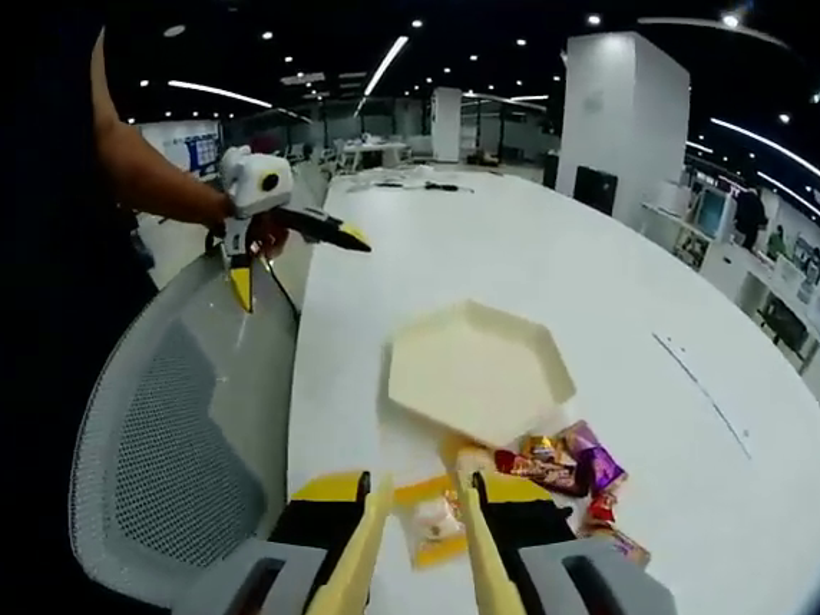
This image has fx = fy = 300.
The breadth of the cream hexagonal tray at (478,369) is about 0.21 m.
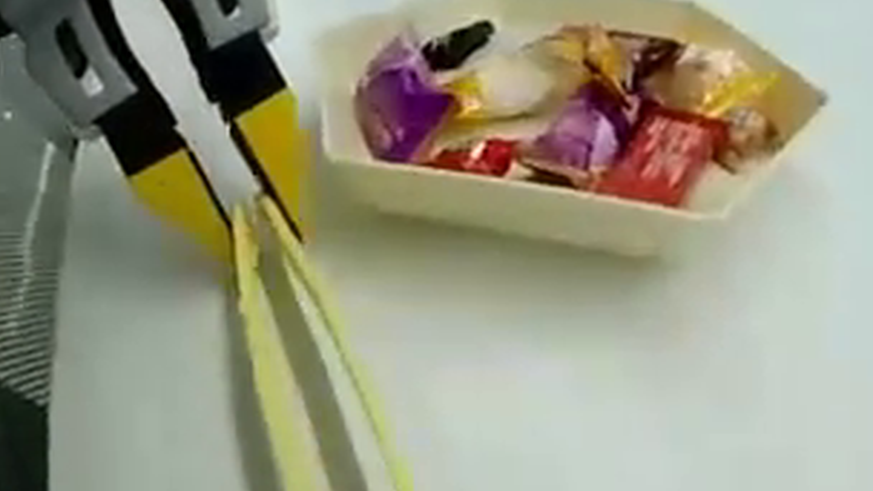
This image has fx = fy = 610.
The breadth of the purple snack packet at (400,107) is about 0.03 m.
